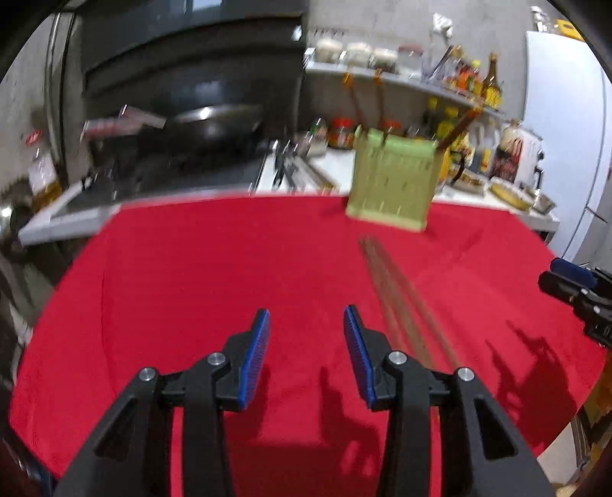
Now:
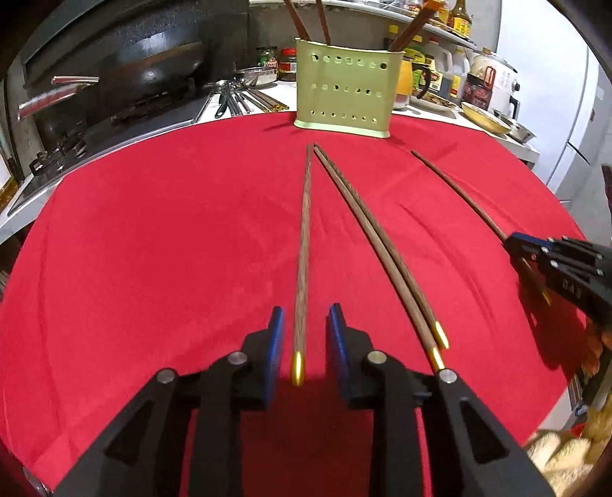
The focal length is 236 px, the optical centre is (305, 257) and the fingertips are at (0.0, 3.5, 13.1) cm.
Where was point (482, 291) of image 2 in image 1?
[495, 374]
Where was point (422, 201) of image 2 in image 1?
[450, 294]
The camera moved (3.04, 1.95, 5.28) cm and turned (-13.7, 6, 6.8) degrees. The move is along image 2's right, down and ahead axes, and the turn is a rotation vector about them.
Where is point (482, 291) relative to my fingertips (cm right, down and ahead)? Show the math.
Same point in image 1: (495, 374)
Lens distortion: too large to triangulate
Depth by eye ~ 14.2 cm
Right of the camera ~ 13.5 cm
Down from the camera ~ 2.6 cm
Offset = (right, down, depth) - fingertips = (13.5, 2.6, 14.2) - (0.0, 3.5, 13.1) = (13.5, -0.9, 1.1) cm
Between the fingers? no
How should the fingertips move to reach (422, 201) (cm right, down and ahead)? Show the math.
Same point in image 1: (450, 294)
Lens distortion: too large to triangulate
Depth by eye ~ 20.3 cm
Right of the camera ~ 11.2 cm
Down from the camera ~ -5.4 cm
Offset = (right, down, depth) - fingertips = (11.2, -5.4, 20.3) - (0.0, 3.5, 13.1) = (11.2, -8.9, 7.2) cm
Between the fingers? no
